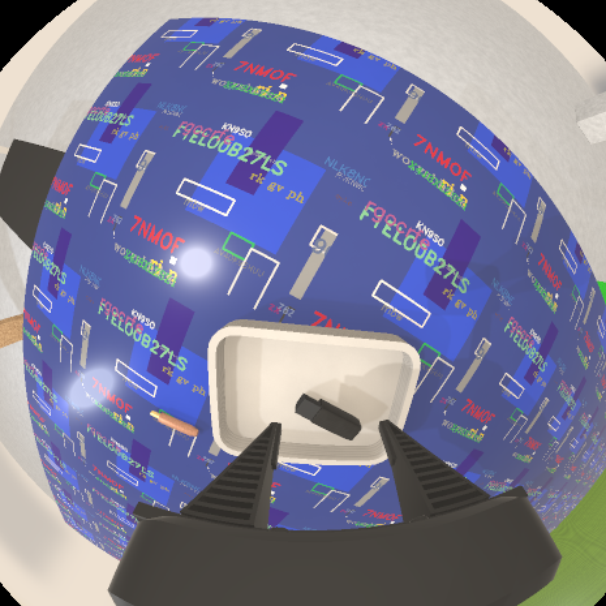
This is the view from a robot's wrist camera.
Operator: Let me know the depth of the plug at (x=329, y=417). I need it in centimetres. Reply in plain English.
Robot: Roughly 17.2 cm.
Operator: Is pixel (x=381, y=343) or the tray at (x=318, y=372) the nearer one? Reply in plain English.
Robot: It looks like pixel (x=381, y=343) is nearer.
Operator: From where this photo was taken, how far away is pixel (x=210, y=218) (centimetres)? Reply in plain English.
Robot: The camera is 17.3 cm from pixel (x=210, y=218).
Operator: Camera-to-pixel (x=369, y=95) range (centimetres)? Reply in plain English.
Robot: Around 15.7 cm.
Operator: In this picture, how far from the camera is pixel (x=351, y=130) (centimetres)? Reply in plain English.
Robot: Maybe 16.3 cm.
